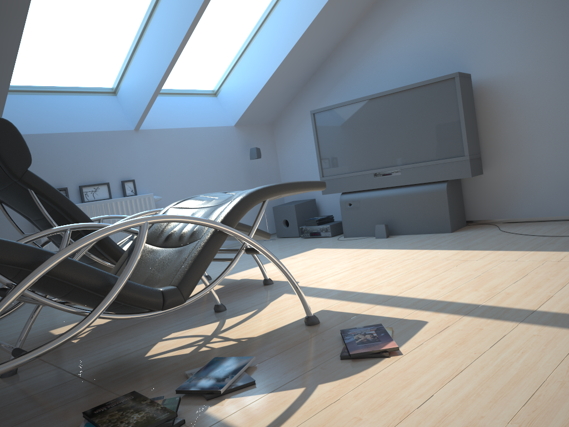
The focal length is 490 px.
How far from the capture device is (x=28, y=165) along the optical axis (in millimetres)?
2513

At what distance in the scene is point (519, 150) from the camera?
178 inches

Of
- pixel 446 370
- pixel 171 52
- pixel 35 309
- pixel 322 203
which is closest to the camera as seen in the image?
pixel 446 370

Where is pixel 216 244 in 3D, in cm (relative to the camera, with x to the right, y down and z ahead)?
(-29, 13, 211)

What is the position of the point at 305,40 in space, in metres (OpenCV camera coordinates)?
(0.23, -1.88, 5.36)

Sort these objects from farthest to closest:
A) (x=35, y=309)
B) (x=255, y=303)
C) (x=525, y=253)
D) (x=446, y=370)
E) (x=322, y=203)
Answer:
(x=322, y=203), (x=525, y=253), (x=255, y=303), (x=35, y=309), (x=446, y=370)

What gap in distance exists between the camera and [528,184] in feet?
14.8

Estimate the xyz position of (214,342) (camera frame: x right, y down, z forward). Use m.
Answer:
(-0.34, 0.63, 2.39)

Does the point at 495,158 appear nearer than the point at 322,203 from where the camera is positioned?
Yes

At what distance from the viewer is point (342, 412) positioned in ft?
4.93

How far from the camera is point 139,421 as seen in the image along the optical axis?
152cm

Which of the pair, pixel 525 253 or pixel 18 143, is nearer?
pixel 18 143

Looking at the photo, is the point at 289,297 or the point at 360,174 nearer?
the point at 289,297

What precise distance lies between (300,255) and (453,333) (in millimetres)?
2694

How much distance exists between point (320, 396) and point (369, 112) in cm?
386

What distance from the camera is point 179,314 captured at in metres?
3.05

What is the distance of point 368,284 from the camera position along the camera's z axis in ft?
10.1

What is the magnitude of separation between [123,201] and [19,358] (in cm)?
366

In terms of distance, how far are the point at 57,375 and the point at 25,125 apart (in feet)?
10.3

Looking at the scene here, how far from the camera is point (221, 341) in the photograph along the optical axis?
2.39 m

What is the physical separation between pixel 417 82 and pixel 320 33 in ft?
3.86

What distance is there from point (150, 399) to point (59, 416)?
40cm

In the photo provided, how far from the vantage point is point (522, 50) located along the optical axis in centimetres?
438
